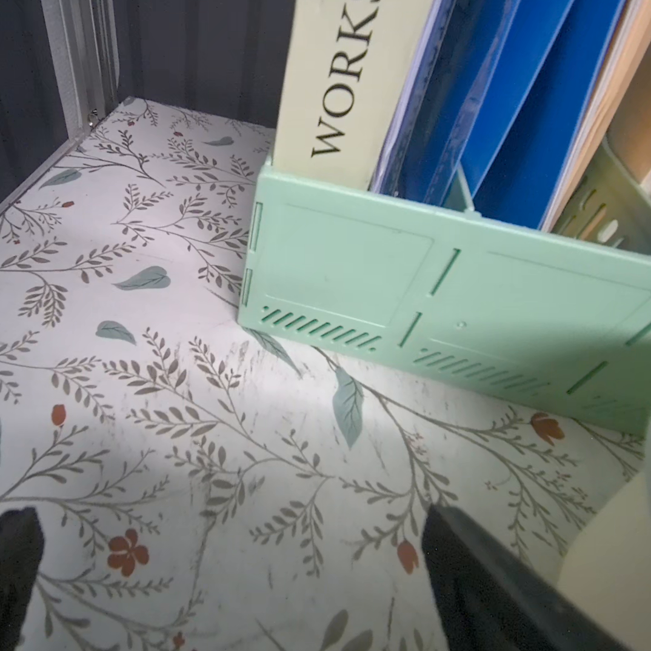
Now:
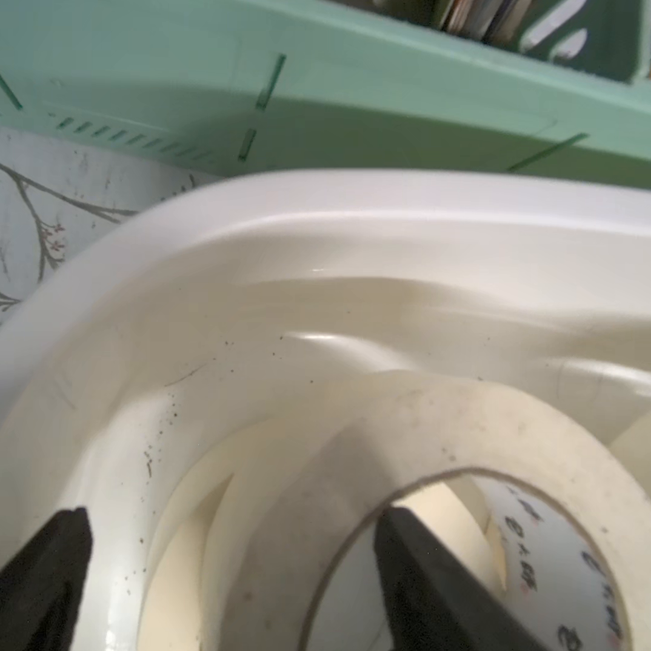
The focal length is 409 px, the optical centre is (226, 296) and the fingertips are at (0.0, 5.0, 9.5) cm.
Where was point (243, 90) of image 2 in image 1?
[624, 329]
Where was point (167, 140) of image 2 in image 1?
[512, 372]
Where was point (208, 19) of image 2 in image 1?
[635, 281]
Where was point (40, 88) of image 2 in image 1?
[440, 328]
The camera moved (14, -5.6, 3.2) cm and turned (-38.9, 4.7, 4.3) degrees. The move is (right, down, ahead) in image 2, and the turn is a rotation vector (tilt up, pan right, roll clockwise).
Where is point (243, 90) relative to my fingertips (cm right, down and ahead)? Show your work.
Same point in image 1: (624, 329)
Lens distortion: small
Without the rotation = (624, 329) rotated by (38.9, -4.7, -4.3) degrees = (633, -10)
Parallax in x = 633 − 243 = 390 px
Pixels from centre = 633 − 226 = 407 px
Depth = (focal length × move right − pixels from centre × move ahead) / parallax = (409 × 14 − 407 × 3.2) / 390 = (5726 − 1302.4) / 390 = 4423.6 / 390 = 11.3 cm
Right of the camera ≈ 0.5 cm
Down from the camera ≈ -5.4 cm
From the fingertips = (right, down, depth) − fingertips = (0.5, -5.4, 11.3) − (0.0, 5.0, 9.5) = (0.5, -10.4, 1.8) cm
Is that point where the fingertips would close? no
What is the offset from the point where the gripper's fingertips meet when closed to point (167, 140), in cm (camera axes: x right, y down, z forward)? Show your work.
Same point in image 1: (512, 372)
Lens distortion: small
Without the rotation = (512, 372) rotated by (38.9, -4.7, -4.3) degrees = (492, 55)
Parallax in x = 492 − 167 = 325 px
Pixels from centre = 492 − 226 = 266 px
Depth = (focal length × move right − pixels from centre × move ahead) / parallax = (409 × 14 − 266 × 3.2) / 325 = (5726 − 851.2) / 325 = 4874.8 / 325 = 15.0 cm
Right of the camera ≈ -2.2 cm
Down from the camera ≈ -5.4 cm
From the fingertips = (right, down, depth) − fingertips = (-2.2, -5.4, 15.0) − (0.0, 5.0, 9.5) = (-2.2, -10.4, 5.5) cm
Is that point where the fingertips would close? no
